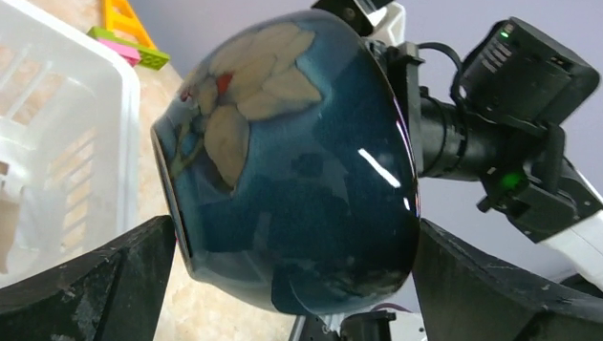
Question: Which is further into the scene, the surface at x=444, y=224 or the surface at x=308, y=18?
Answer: The surface at x=444, y=224

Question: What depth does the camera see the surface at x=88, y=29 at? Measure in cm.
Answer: About 57.7 cm

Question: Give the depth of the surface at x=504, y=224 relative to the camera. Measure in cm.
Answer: About 74.9 cm

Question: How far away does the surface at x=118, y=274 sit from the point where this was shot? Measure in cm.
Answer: About 10.0 cm

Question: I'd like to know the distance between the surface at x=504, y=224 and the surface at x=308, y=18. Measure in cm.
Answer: About 72.1 cm

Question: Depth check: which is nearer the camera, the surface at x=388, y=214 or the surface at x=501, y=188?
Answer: The surface at x=388, y=214

